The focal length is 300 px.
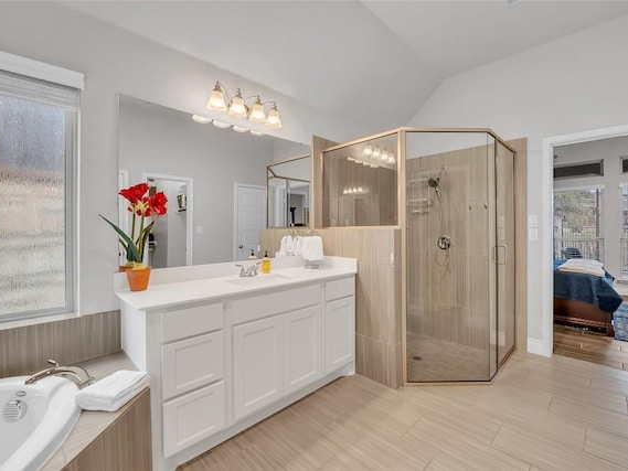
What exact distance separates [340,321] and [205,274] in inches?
43.3

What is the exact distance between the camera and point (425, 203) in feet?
9.45

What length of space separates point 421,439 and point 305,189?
85.4 inches

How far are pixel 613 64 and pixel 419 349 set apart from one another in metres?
3.07

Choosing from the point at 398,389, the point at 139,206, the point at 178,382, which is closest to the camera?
the point at 178,382

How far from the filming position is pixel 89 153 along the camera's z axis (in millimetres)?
1819

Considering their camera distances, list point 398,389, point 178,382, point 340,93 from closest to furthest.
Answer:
1. point 178,382
2. point 398,389
3. point 340,93

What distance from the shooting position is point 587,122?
8.76 feet

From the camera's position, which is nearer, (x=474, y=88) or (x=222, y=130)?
(x=222, y=130)

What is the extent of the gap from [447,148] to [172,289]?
286 cm

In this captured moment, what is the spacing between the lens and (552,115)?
2863mm

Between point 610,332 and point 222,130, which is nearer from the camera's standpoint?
point 222,130

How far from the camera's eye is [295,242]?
2848 millimetres

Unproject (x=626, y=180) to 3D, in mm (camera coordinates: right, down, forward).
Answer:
(5275, -932, 4886)

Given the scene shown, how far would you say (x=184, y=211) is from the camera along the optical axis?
7.11 feet

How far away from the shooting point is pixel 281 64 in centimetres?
254

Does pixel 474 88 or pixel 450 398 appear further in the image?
pixel 474 88

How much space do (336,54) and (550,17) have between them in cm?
189

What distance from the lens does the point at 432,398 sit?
7.29 feet

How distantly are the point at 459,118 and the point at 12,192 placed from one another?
13.1 feet

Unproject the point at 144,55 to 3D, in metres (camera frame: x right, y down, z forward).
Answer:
(-1.09, -1.16, 1.99)

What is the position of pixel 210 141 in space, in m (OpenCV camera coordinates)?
(-0.77, -0.71, 2.31)

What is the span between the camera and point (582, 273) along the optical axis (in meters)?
3.46
